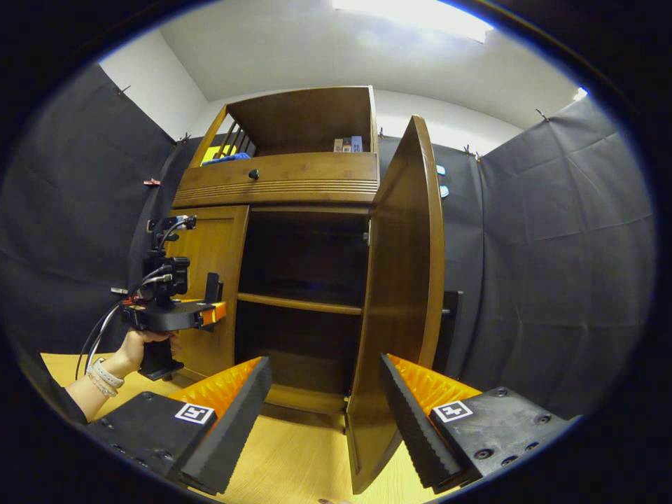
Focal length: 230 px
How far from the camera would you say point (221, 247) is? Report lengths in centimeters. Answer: 46.9 centimeters
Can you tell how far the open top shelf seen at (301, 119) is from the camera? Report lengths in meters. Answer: 0.799 meters
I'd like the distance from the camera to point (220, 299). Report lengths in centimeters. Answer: 44.1 centimeters
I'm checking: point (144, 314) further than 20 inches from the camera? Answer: no
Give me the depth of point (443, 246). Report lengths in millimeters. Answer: 143 millimeters
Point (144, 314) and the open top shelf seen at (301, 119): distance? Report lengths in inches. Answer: 37.7 inches
